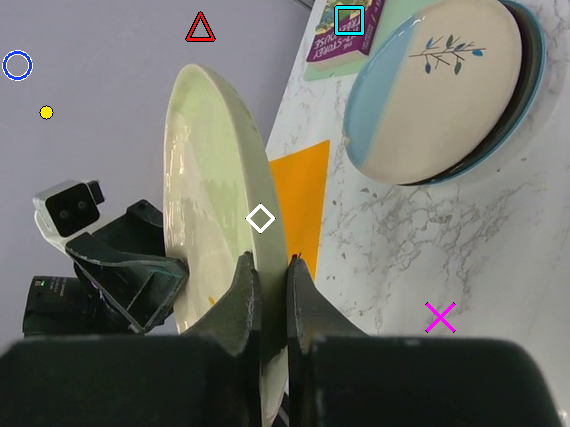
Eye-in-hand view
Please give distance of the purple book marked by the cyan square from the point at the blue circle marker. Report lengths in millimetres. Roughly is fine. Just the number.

549

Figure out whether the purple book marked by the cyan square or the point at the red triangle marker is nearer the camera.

purple book marked by the cyan square

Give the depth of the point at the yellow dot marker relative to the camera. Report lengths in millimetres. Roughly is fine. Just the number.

631

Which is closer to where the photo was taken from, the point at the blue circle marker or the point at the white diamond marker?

point at the white diamond marker

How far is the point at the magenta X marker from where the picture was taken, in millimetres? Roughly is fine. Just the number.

353

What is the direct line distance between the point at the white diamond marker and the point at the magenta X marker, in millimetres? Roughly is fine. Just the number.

295

